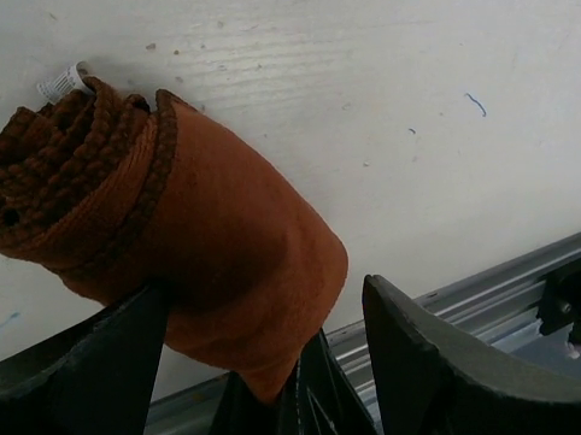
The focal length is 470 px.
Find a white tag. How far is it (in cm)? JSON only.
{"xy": [69, 81], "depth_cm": 16.3}
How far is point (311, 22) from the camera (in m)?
0.20
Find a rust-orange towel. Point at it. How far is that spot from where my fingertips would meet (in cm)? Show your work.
Where the fingertips would meet: pixel (266, 280), depth ≈ 14.8 cm
Rust-orange towel: pixel (119, 193), depth ≈ 13.8 cm
Ahead = object depth − fingertip depth = 13.8 − 14.8 = -1.0 cm
Right of the fingertips ≈ -4.3 cm
Down from the fingertips ≈ -2.7 cm
Distance = √(ahead² + right² + down²) = √((-1.0)² + (-4.3)² + (-2.7)²) = 5.2 cm
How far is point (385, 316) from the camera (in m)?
0.12
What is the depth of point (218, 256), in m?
0.16
